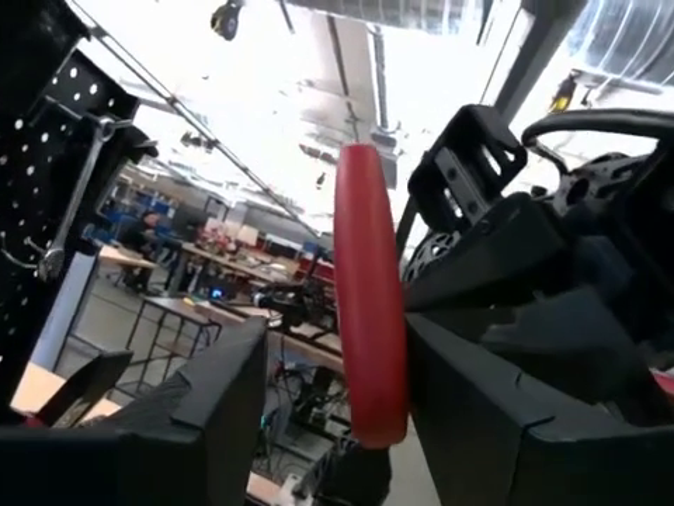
Find the distance between the red handle @ (368, 297) and the camera. Use mm. Reply in plain English. -> Roughly 90 mm.
Find the distance between the surface at (483, 183) and the camera. Use mm. Reply in plain English. -> Roughly 204 mm.
Find the distance between the surface at (353, 321) and the camera. Use mm. Reply in plain English. -> Roughly 90 mm.
Find the distance between the surface at (230, 187) and the camera. Use mm. Reply in plain English. -> Roughly 5266 mm.
Find the distance between the surface at (302, 222) and the camera. Use mm. Reply in plain English. -> Roughly 5370 mm.
Find the distance between the surface at (216, 385) and the camera. Use mm. Reply in plain English. -> Roughly 67 mm.
